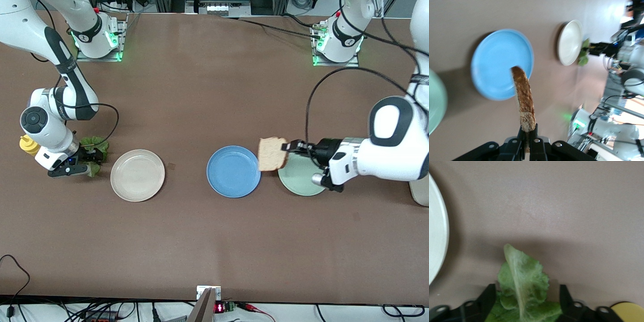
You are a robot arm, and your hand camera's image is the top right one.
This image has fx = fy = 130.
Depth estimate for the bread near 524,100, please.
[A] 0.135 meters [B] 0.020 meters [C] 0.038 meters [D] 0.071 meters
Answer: A
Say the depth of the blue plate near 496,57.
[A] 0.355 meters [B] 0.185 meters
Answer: A
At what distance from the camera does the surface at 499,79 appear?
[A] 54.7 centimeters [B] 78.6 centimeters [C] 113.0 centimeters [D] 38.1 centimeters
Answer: D
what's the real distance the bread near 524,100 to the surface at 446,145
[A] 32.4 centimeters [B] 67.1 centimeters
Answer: A
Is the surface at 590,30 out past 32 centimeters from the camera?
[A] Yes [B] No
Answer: A
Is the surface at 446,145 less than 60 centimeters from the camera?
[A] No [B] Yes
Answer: B
